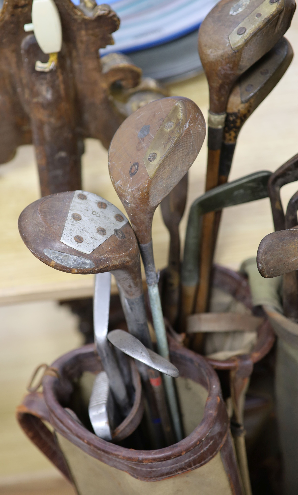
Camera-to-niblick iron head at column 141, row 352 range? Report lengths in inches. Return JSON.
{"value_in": 25.6}
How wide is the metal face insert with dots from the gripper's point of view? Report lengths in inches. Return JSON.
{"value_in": 2.0}
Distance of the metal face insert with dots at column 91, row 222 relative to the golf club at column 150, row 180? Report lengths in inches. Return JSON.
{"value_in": 2.7}
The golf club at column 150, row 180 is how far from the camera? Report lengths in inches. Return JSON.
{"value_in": 24.4}
